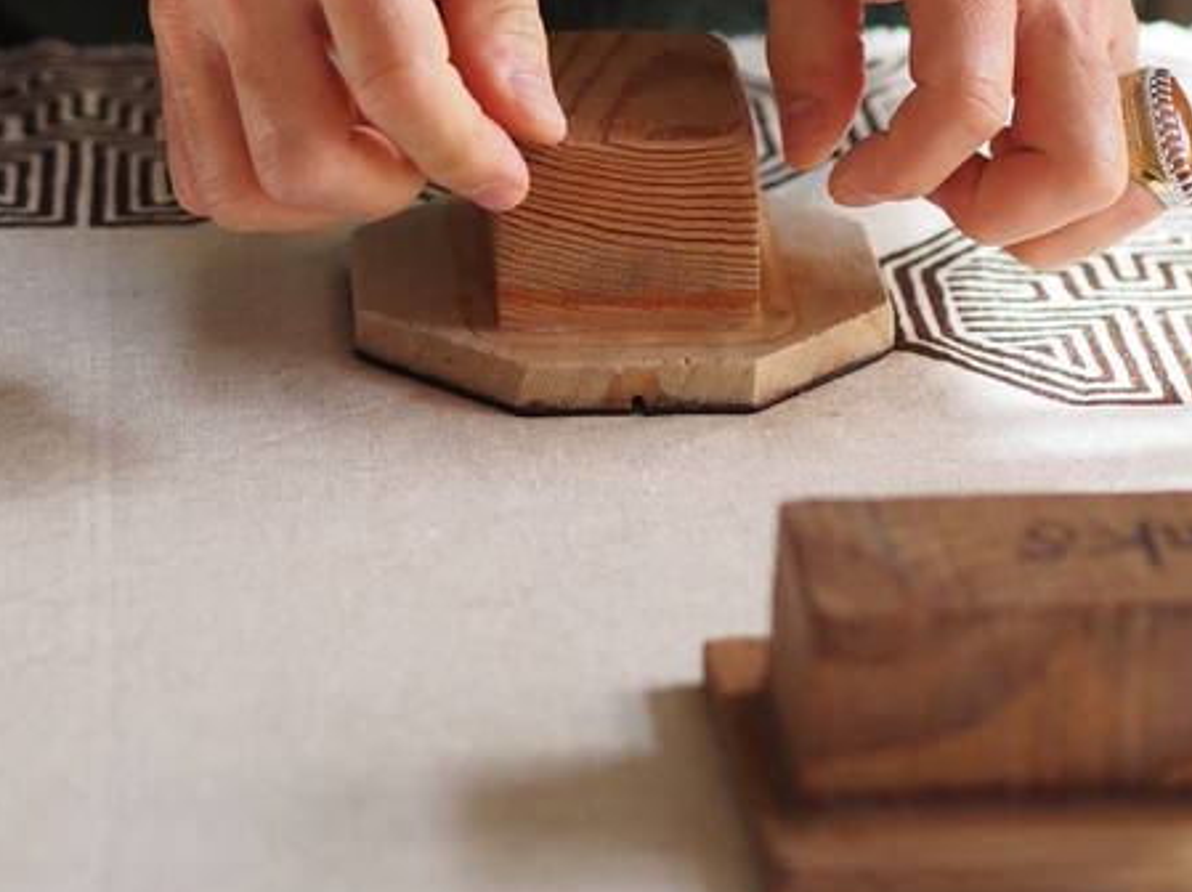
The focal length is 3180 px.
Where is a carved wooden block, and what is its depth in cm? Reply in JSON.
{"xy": [625, 256], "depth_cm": 74.0}
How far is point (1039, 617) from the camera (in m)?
0.576
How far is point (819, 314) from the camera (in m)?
0.748
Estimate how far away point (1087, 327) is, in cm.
76.3
